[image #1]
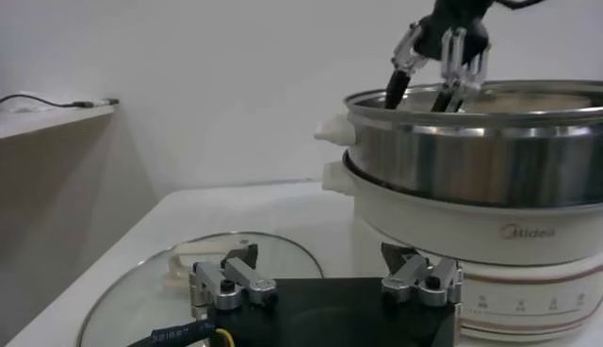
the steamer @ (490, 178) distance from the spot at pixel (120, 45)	28.0 inches
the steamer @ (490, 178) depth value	9.3 inches
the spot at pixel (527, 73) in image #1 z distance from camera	25.3 inches
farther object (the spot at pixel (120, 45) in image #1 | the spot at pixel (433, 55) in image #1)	the spot at pixel (120, 45) in image #1
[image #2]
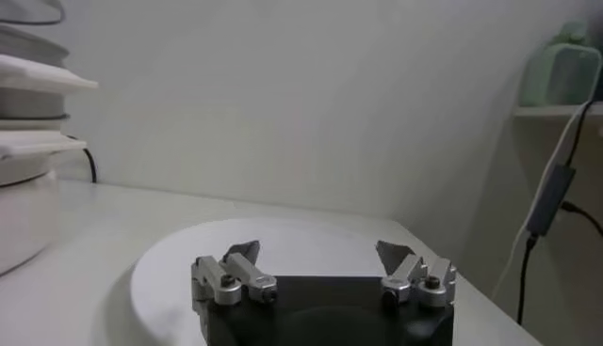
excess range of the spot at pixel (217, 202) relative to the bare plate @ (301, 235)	5.8 inches
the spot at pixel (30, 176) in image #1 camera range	28.5 inches
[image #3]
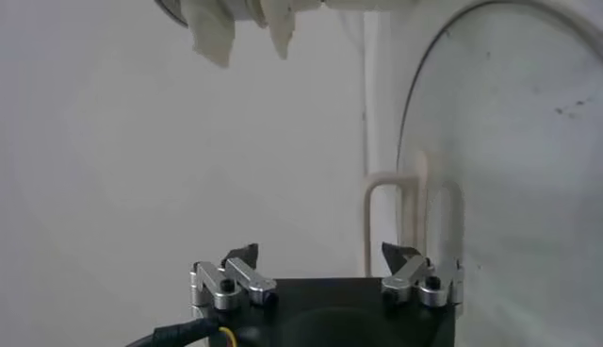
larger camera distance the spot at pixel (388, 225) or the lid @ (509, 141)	the spot at pixel (388, 225)
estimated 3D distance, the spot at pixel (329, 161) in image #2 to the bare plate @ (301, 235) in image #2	8.9 inches
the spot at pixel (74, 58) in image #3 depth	23.0 inches
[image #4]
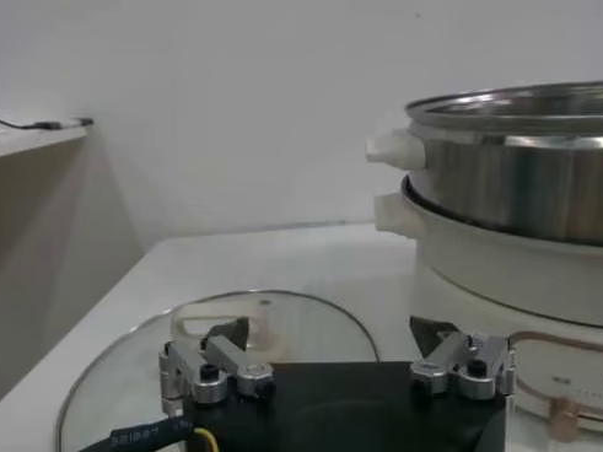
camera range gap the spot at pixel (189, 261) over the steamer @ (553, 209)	15.7 inches
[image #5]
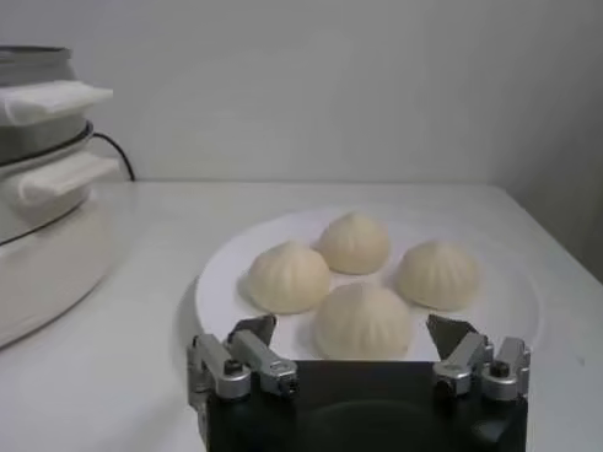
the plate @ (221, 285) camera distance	15.1 inches
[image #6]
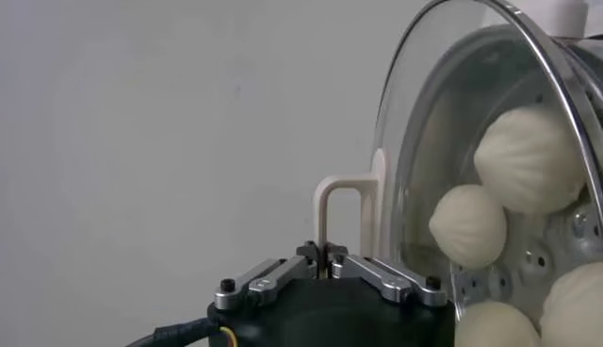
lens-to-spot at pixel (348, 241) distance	22.5 inches
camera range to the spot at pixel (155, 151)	21.7 inches
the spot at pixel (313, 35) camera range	20.9 inches
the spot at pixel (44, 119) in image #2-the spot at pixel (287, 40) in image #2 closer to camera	the spot at pixel (44, 119) in image #2
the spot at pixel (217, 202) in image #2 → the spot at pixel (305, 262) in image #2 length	10.8 inches
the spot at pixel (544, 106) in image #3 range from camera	5.5 inches
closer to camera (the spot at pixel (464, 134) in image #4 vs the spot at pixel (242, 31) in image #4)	the spot at pixel (464, 134) in image #4
